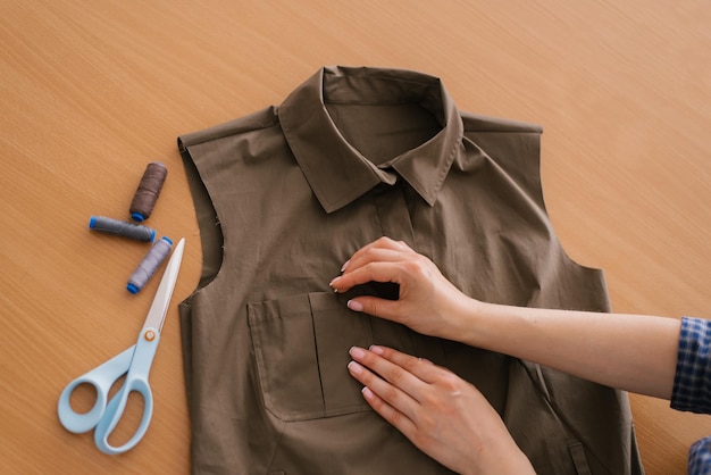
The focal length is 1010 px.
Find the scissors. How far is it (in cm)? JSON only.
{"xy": [123, 366], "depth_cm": 95.9}
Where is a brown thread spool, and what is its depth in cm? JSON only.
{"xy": [148, 191], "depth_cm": 99.9}
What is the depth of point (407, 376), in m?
0.958
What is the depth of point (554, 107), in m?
1.122
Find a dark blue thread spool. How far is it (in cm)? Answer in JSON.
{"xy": [122, 228], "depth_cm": 98.9}
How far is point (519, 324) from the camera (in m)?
0.955
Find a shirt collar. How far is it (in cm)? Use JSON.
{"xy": [342, 158], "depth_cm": 100.3}
